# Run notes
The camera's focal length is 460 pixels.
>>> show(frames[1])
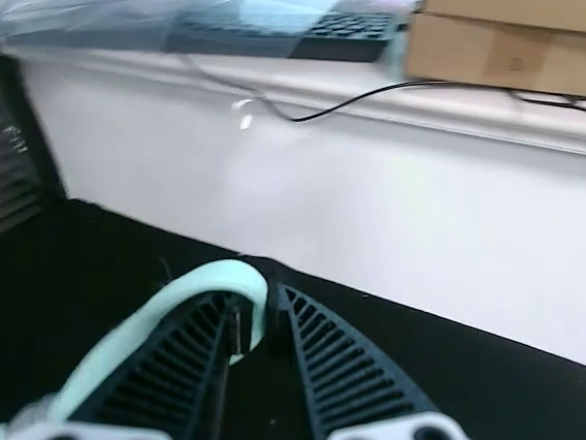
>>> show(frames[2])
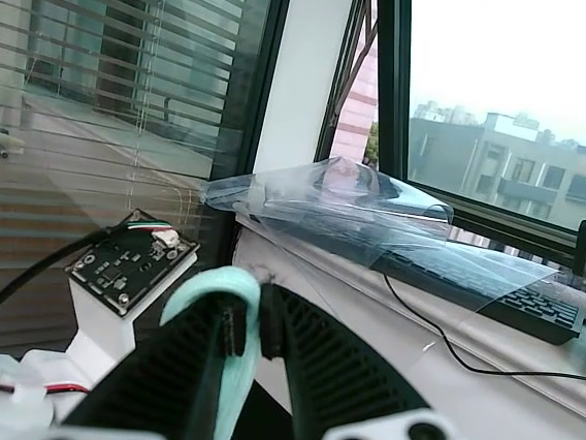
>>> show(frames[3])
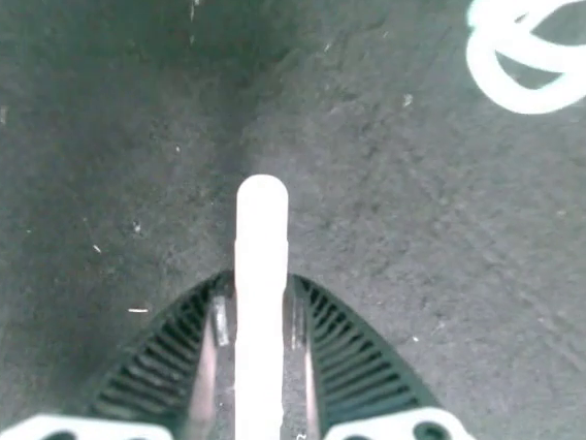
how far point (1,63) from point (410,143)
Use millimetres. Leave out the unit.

169

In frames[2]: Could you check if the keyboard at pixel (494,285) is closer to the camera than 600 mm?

Yes.

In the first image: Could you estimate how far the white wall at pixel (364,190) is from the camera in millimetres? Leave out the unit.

469

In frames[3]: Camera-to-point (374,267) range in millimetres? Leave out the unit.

215

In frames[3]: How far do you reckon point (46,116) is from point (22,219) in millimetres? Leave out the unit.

44

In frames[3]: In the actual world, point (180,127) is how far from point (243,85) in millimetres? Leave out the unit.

31

